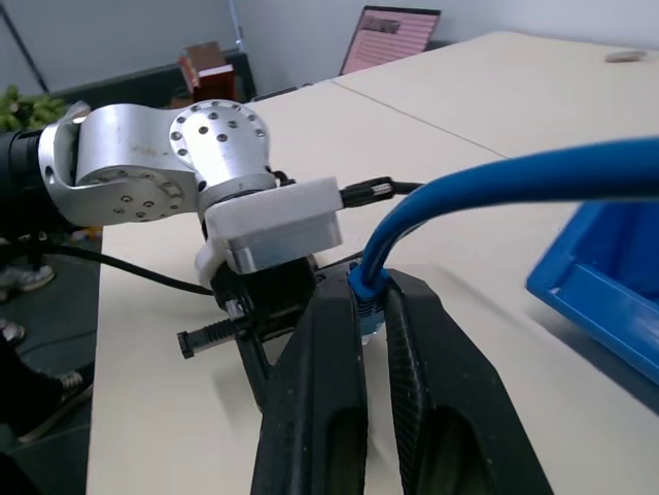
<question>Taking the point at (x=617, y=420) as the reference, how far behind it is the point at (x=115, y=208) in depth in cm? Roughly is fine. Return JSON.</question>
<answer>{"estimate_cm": 4}</answer>
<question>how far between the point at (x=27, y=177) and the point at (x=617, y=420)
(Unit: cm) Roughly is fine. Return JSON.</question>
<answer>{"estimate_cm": 32}</answer>
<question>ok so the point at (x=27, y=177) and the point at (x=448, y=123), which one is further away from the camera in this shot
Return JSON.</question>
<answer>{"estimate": "point at (x=448, y=123)"}</answer>
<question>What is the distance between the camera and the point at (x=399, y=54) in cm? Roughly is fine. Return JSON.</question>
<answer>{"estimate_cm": 95}</answer>
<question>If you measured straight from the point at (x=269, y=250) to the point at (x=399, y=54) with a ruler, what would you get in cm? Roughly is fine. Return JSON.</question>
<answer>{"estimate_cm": 95}</answer>
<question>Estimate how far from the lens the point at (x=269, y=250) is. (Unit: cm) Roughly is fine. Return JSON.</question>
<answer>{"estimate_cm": 15}</answer>
